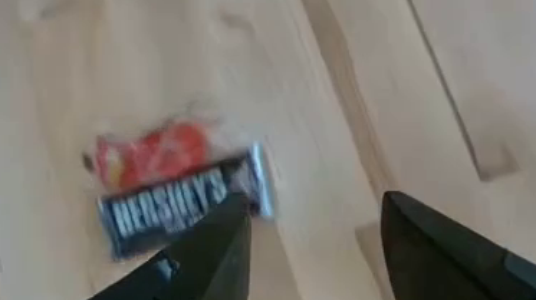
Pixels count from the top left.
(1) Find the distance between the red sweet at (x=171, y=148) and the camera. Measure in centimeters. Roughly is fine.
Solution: Estimated at 20 cm.
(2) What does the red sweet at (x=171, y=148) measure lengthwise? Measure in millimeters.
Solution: About 56 mm.
